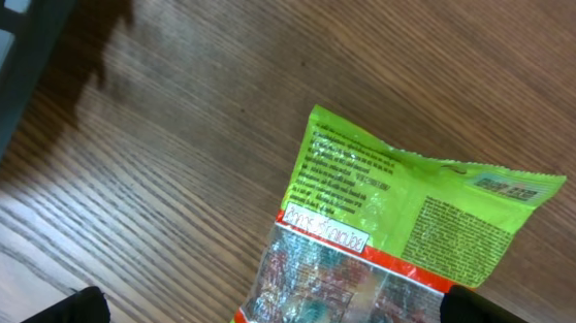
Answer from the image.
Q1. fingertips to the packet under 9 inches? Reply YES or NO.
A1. YES

